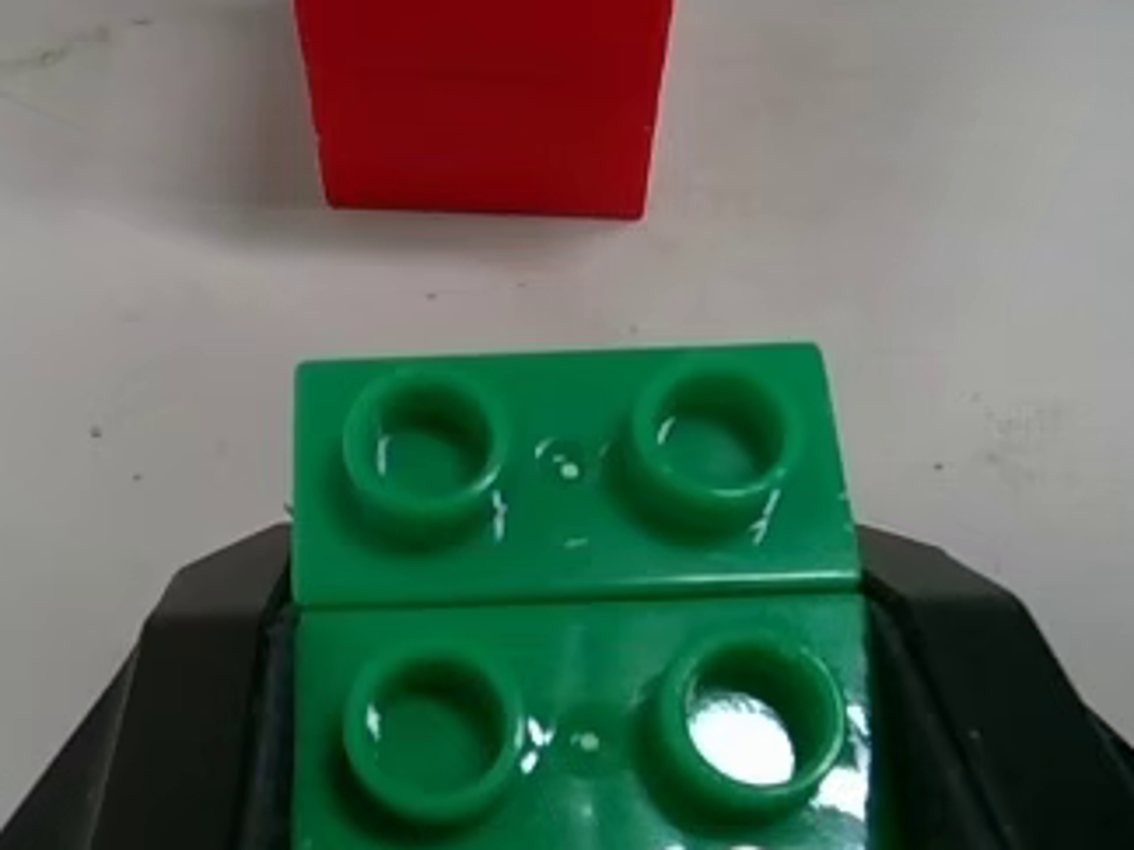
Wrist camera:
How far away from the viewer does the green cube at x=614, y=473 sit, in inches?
3.2
